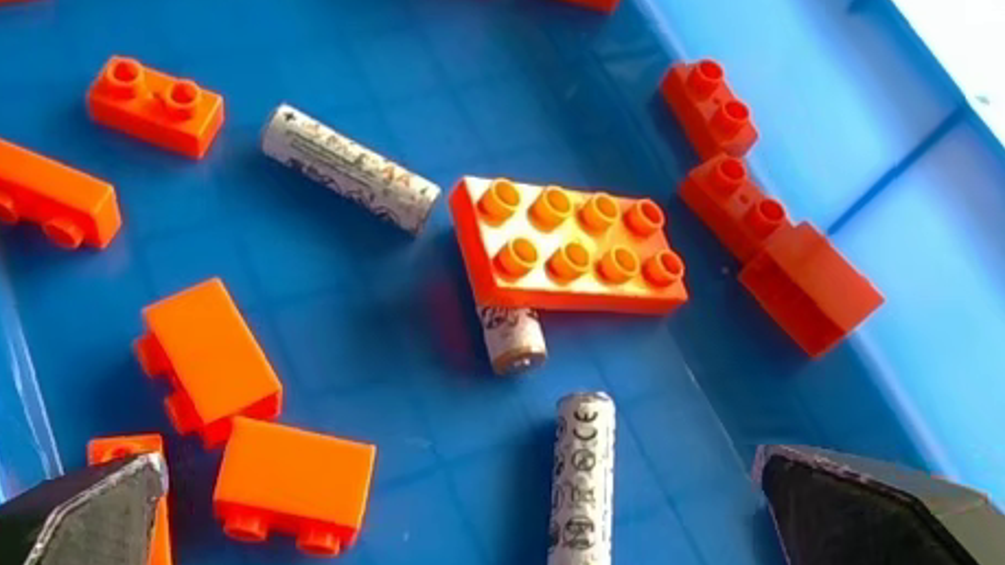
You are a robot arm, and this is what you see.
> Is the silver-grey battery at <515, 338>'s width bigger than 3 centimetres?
No.
